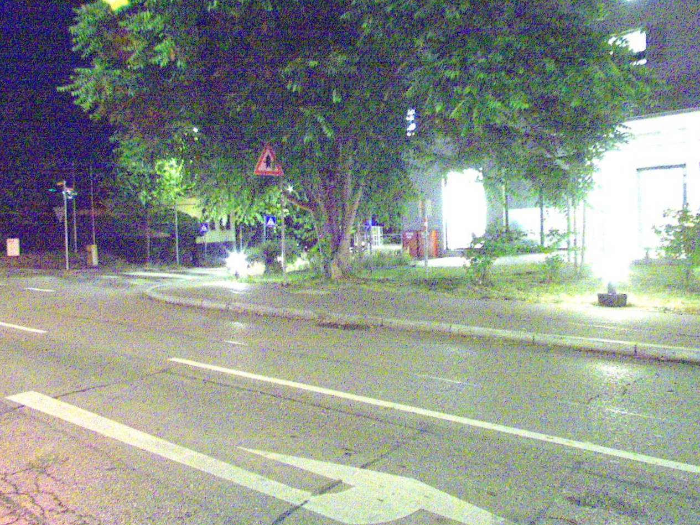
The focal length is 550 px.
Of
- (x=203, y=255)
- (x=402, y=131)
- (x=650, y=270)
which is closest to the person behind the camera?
(x=402, y=131)

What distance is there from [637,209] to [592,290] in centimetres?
1071

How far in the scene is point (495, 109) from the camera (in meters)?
8.54

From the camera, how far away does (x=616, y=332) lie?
726 cm

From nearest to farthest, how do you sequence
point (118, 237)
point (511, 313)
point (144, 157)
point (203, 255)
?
point (511, 313) < point (144, 157) < point (118, 237) < point (203, 255)

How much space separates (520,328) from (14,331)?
288 inches

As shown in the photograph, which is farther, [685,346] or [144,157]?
[144,157]

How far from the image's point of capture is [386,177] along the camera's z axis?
431 inches

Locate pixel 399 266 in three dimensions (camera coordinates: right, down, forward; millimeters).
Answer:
(1694, 140, 19522)

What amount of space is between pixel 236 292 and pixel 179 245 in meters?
28.9

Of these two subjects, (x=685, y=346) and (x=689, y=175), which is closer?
(x=685, y=346)

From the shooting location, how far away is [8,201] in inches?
1094

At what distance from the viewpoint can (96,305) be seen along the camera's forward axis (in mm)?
11427

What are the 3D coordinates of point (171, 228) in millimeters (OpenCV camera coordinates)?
(-12790, -2374, 38451)

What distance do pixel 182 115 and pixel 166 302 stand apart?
3987 millimetres

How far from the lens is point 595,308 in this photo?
347 inches

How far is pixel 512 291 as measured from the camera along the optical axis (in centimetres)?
1087

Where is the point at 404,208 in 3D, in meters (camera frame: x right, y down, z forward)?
(1.45, -1.43, 15.23)

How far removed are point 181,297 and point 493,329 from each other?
6.60m

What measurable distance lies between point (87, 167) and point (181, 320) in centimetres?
3122

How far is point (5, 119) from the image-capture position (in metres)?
27.2

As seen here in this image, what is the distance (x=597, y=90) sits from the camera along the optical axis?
343 inches

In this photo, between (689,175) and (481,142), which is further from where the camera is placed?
(689,175)
